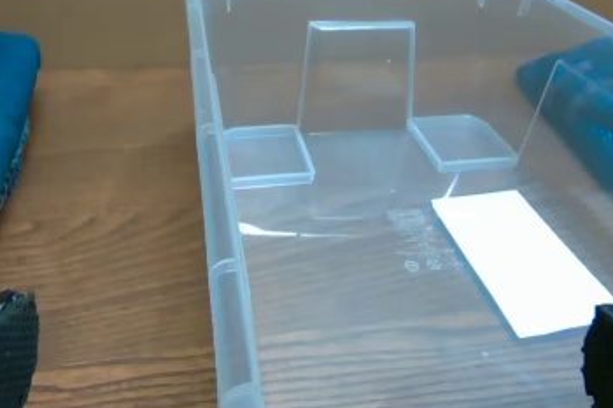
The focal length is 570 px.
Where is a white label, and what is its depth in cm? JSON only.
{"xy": [545, 291], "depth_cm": 34.0}
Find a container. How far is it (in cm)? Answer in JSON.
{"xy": [405, 90], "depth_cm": 48.7}
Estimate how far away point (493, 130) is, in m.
0.497
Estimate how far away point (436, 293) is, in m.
0.336
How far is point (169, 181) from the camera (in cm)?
42.2
